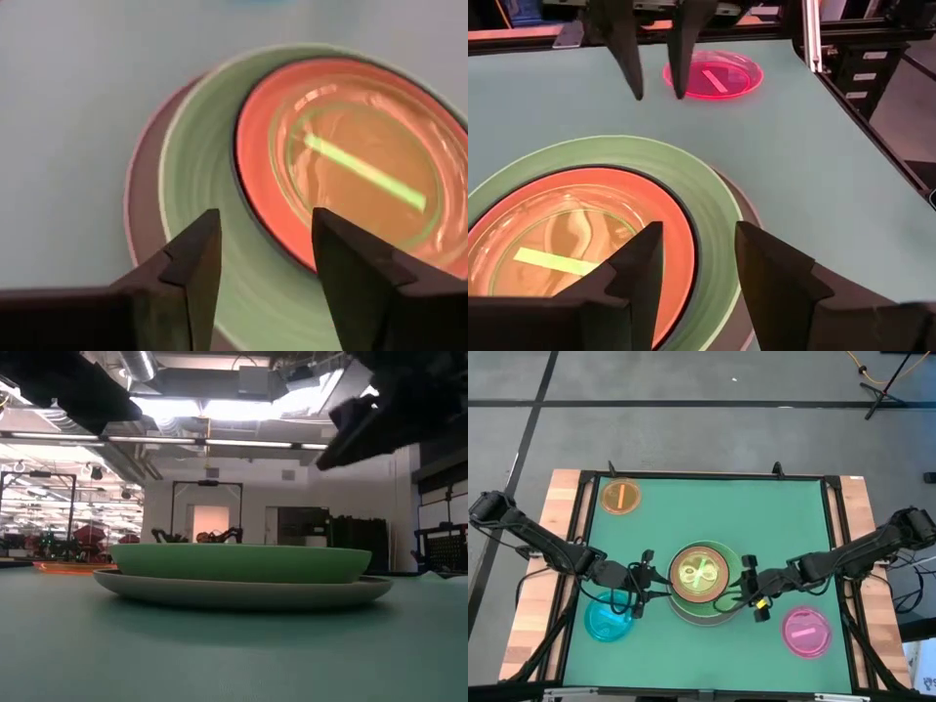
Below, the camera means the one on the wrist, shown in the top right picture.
Q: Right or left: which way to slide the gripper toward the light green plate at column 715, row 209?
A: right
Q: What's the approach distance from the fingertips to the light green plate at column 715, row 209?
A: about 7 inches
